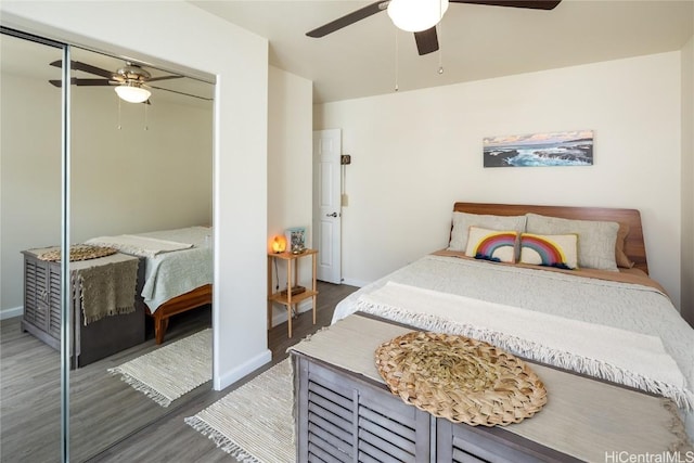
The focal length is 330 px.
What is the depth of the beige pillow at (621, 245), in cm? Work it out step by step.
Endpoints: (620, 222), (625, 268)
Actual size ≈ 37.4 cm
Apparent size = sqrt((625 - 620)^2 + (268 - 222)^2) = 46 px
Distance = focal length * actual size / apparent size = 330 * 37.4 / 46 = 268.3 cm
